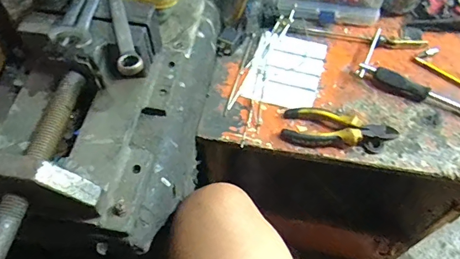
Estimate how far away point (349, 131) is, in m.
0.570
